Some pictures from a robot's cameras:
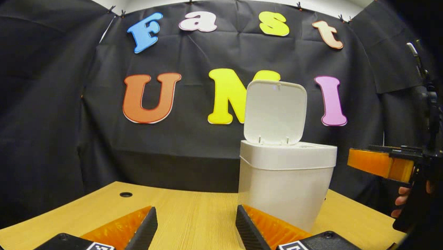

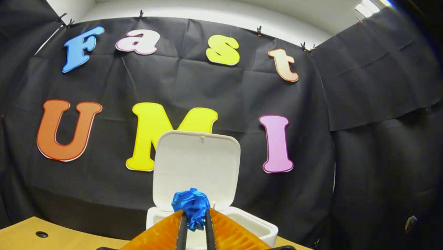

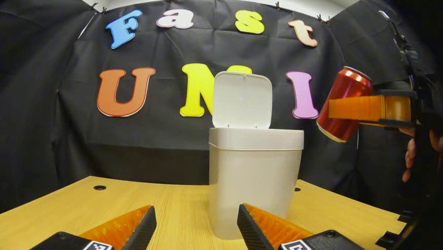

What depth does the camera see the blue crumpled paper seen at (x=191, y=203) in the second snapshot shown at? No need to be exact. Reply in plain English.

The blue crumpled paper seen at (x=191, y=203) in the second snapshot shown appears at a camera distance of 5 in.

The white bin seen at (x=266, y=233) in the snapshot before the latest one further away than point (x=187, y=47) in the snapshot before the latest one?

No.

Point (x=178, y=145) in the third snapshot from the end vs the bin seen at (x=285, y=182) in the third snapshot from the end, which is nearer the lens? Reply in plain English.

Between the bin seen at (x=285, y=182) in the third snapshot from the end and point (x=178, y=145) in the third snapshot from the end, the nearer to the camera turns out to be the bin seen at (x=285, y=182) in the third snapshot from the end.

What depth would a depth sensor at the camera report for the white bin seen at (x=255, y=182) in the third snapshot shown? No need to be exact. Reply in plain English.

The picture puts the white bin seen at (x=255, y=182) in the third snapshot shown at a depth of 11 in.

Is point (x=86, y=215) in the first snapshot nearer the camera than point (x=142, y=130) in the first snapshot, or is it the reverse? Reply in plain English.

Between point (x=86, y=215) in the first snapshot and point (x=142, y=130) in the first snapshot, the lens is nearest to point (x=86, y=215) in the first snapshot.

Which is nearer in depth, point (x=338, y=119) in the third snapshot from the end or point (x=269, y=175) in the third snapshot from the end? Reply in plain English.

Between point (x=338, y=119) in the third snapshot from the end and point (x=269, y=175) in the third snapshot from the end, the lens is nearest to point (x=269, y=175) in the third snapshot from the end.

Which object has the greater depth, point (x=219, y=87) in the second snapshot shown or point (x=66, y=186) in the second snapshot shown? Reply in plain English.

Between point (x=66, y=186) in the second snapshot shown and point (x=219, y=87) in the second snapshot shown, the one that lies farther from the camera is point (x=219, y=87) in the second snapshot shown.

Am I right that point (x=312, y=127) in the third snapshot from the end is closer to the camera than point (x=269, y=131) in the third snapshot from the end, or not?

No.

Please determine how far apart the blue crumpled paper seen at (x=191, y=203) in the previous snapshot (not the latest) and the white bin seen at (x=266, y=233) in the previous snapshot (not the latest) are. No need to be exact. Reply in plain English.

Measured point to point, the blue crumpled paper seen at (x=191, y=203) in the previous snapshot (not the latest) and the white bin seen at (x=266, y=233) in the previous snapshot (not the latest) are 7 in apart.

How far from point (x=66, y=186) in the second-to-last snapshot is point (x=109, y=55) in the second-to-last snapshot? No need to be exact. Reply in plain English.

The segment joining point (x=109, y=55) in the second-to-last snapshot and point (x=66, y=186) in the second-to-last snapshot has a length of 26 in.

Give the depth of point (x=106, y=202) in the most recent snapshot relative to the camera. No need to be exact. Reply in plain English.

Relative to the camera, point (x=106, y=202) in the most recent snapshot sits at a depth of 15 in.

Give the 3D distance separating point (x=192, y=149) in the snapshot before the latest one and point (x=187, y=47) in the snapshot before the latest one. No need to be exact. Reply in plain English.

The vector from point (x=192, y=149) in the snapshot before the latest one to point (x=187, y=47) in the snapshot before the latest one has a length of 26 in.

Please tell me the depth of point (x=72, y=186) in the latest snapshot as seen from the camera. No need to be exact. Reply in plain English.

The scene depth at point (x=72, y=186) in the latest snapshot is 16 in.

